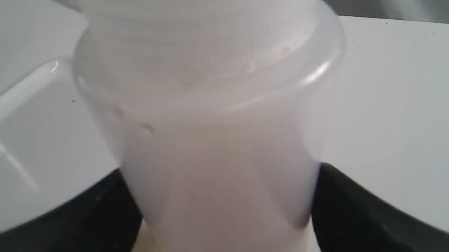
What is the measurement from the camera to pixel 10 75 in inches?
12.89

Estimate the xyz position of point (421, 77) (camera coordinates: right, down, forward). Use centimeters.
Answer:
(18.5, -3.9, 29.8)

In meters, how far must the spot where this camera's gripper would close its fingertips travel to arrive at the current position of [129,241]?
0.040

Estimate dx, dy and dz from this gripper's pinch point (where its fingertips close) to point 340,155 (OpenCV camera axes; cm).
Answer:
(8.3, 0.1, 11.2)

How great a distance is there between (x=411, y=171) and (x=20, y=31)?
0.457 meters

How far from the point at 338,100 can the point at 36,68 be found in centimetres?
30.1

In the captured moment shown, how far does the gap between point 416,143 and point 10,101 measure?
34.7 centimetres

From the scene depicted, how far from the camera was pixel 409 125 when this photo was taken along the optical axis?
0.829ft

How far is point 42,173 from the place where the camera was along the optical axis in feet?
0.765

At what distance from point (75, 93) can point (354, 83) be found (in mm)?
265

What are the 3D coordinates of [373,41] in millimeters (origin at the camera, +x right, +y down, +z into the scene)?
(164, -85, 348)

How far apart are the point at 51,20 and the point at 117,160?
0.945 feet

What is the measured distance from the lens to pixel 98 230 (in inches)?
3.21

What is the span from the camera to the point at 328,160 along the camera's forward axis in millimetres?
230

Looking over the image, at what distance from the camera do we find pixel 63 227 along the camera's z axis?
0.233 ft

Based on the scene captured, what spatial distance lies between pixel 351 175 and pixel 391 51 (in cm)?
17.9

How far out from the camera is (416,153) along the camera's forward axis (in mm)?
232

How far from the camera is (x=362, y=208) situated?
0.271 ft

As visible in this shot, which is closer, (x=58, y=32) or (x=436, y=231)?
(x=436, y=231)

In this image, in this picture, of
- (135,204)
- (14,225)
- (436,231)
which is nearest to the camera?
(436,231)

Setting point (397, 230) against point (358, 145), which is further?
point (358, 145)

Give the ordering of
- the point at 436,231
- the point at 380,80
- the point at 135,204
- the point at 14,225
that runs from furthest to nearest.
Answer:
the point at 380,80
the point at 14,225
the point at 135,204
the point at 436,231

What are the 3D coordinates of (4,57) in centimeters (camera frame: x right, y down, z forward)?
(-24.9, -6.9, 35.5)

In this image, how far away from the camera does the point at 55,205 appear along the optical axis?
0.700 ft

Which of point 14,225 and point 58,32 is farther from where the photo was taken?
point 58,32

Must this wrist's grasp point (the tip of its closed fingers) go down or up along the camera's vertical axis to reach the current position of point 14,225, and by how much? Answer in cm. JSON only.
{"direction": "down", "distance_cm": 4.3}

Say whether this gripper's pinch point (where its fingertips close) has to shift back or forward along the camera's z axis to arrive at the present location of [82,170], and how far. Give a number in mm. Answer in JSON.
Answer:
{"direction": "forward", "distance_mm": 114}
